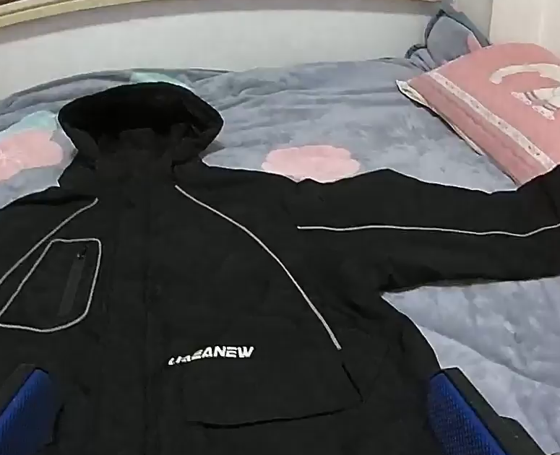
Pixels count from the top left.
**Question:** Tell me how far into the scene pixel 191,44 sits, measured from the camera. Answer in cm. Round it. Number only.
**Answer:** 104

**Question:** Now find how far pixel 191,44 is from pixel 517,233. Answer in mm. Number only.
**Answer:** 867

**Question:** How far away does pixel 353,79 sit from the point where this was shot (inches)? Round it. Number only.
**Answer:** 40

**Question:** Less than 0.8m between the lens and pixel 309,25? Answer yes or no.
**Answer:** no

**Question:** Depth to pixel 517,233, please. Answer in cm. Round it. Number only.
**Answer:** 55

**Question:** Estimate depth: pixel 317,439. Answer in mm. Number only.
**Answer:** 303

